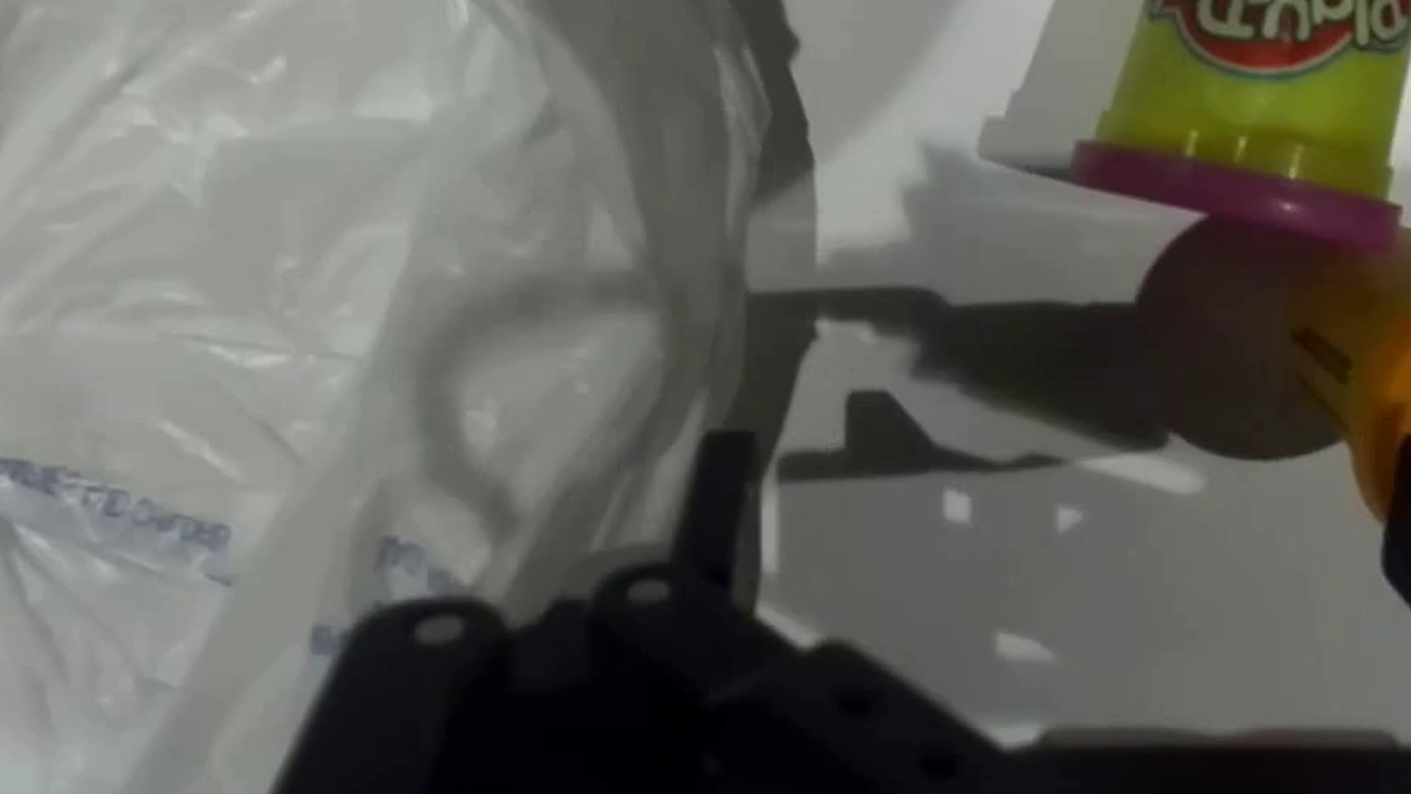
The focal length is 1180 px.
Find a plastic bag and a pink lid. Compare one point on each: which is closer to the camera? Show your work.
Plastic bag: pixel (291, 105), depth ≈ 20.8 cm
Pink lid: pixel (1177, 180), depth ≈ 16.6 cm
Depths: 16.6 < 20.8
Closer to the camera: pink lid
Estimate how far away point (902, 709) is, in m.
0.090
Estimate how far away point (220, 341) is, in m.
0.219
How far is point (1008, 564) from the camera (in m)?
0.241
